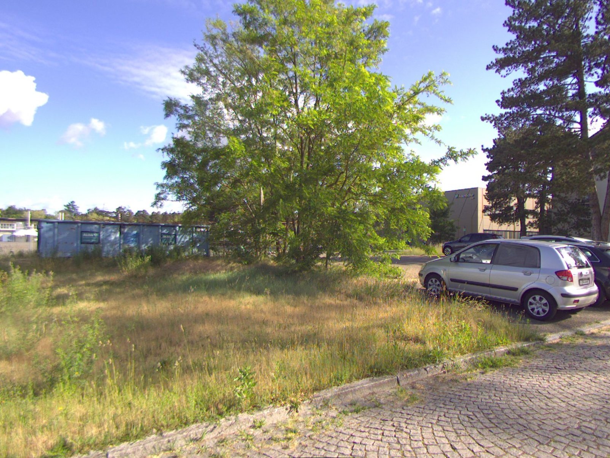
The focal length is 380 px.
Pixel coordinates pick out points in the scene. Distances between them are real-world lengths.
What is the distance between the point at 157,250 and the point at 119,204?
4385 mm

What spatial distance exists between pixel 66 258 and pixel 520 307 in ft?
48.6

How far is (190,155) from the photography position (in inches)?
534

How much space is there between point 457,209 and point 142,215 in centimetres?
5932

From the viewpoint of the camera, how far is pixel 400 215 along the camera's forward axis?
9.65m

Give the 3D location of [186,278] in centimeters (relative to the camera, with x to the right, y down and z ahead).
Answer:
(-320, 127, 1036)

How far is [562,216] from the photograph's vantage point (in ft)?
143

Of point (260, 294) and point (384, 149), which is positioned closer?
point (260, 294)

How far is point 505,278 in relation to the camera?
295 inches

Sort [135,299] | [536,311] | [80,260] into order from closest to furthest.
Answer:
[536,311]
[135,299]
[80,260]

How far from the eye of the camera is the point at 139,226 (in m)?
16.7

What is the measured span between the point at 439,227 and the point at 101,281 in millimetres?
48864

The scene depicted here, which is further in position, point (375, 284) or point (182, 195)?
point (182, 195)

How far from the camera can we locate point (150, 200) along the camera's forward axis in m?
13.4

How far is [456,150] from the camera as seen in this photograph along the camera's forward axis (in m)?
11.0

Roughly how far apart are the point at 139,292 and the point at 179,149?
6190 millimetres

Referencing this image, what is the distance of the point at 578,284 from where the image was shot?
6.83m

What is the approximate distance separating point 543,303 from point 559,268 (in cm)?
72

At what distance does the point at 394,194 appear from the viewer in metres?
9.56

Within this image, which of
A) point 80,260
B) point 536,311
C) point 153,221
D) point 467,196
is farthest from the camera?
point 467,196

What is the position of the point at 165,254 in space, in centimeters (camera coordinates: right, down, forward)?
(-525, 93, 1448)

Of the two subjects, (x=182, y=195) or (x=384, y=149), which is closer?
(x=384, y=149)

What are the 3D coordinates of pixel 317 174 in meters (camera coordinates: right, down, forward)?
(0.34, -1.39, 9.89)
